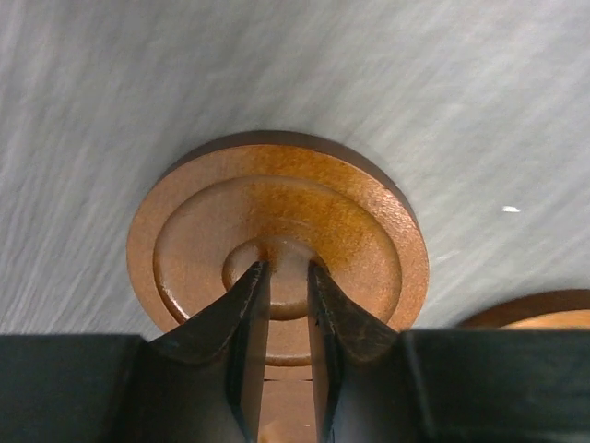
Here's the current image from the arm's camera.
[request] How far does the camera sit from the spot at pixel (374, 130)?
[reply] 12.4cm
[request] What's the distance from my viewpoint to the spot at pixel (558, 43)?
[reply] 10.8cm
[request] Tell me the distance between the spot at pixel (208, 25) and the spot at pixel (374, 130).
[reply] 5.7cm
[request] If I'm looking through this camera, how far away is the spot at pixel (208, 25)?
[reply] 11.2cm
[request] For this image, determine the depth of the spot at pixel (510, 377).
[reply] 3.2cm
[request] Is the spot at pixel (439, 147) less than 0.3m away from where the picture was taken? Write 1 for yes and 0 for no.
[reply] 1
